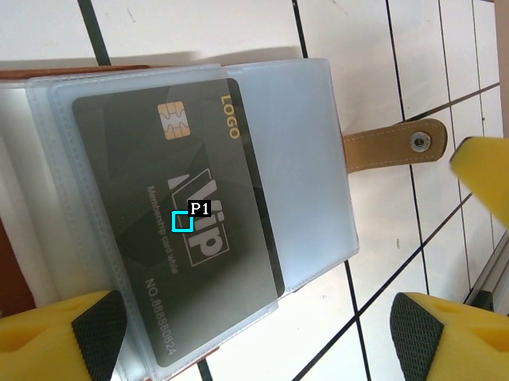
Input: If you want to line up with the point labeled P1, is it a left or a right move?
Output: Left
